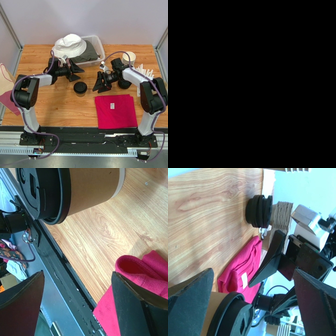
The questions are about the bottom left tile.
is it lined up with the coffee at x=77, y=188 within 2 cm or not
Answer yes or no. No
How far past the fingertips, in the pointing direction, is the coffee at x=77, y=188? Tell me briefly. Something like 5 cm.
